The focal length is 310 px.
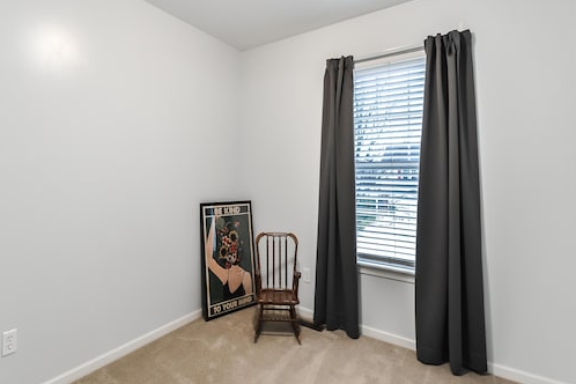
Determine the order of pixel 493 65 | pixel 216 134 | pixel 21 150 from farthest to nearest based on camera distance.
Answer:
1. pixel 216 134
2. pixel 493 65
3. pixel 21 150

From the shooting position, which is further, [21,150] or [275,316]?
[275,316]

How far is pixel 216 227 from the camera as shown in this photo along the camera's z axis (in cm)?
300

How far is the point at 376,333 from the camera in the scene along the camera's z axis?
258cm

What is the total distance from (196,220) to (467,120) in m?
2.34

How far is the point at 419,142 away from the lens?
239cm

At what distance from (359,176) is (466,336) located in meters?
1.38

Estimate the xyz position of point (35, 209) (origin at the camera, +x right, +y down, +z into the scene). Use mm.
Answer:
(-1509, 106, 1832)

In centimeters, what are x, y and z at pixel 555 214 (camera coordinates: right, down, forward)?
(165, 14, 194)

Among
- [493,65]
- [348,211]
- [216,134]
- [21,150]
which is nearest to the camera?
[21,150]

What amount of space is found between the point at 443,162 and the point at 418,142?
0.98ft

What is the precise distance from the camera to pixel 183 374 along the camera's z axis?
6.87 feet

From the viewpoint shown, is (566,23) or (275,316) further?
(275,316)

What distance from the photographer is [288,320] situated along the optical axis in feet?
8.75

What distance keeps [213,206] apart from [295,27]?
72.1 inches

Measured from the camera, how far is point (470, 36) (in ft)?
6.96

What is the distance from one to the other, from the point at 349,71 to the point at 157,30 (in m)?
1.62

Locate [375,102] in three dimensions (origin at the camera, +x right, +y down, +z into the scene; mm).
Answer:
(727, -749, 2587)

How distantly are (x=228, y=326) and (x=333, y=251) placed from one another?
114 centimetres

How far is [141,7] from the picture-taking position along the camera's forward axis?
2397mm

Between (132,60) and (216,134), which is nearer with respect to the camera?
(132,60)

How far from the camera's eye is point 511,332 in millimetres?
2070

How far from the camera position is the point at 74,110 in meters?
2.01
